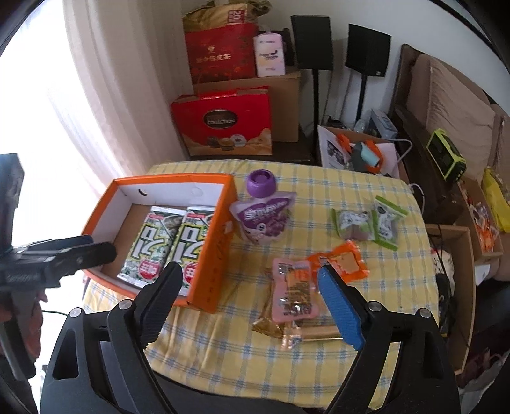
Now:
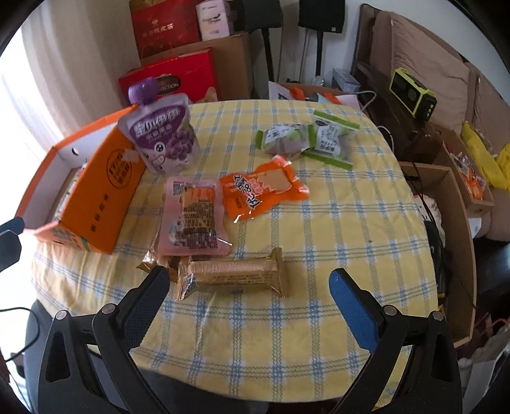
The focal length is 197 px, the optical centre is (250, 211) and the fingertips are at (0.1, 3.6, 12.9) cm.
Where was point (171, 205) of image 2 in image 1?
[278, 283]
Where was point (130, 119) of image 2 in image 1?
[240, 204]
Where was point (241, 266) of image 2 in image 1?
[330, 329]
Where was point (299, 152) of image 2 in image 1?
[366, 240]
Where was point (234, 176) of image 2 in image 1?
[319, 256]
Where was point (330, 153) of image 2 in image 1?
[383, 237]
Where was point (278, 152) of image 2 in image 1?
[350, 237]
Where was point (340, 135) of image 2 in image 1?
[392, 220]
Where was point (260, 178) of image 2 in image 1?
[339, 261]
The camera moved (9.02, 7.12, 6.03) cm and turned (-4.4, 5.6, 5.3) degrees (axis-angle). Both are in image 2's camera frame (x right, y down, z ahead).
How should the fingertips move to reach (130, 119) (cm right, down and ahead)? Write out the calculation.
In image 1: (240, 204)
Lens distortion: too large to triangulate
Depth by eye ~ 15.7 cm
Right of the camera ~ -12.3 cm
Down from the camera ~ -9.4 cm
From the fingertips = (right, down, depth) - fingertips = (-12.3, -9.4, 15.7) - (0.1, 3.6, 12.9) = (-12.4, -13.0, 2.8) cm
Between the fingers? no
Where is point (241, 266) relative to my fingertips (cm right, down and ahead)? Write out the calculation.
In image 1: (330, 329)
Lens distortion: too large to triangulate
Depth by eye ~ 13.6 cm
Right of the camera = (x - centre x) * depth / focal length = (241 - 250) * 13.6 / 197 = -0.6 cm
Down from the camera = (y - centre y) * depth / focal length = (266 - 211) * 13.6 / 197 = 3.8 cm
From the fingertips = (right, down, depth) - fingertips = (-0.6, 3.8, 13.6) - (0.1, 3.6, 12.9) = (-0.7, 0.2, 0.7) cm
Between the fingers? maybe
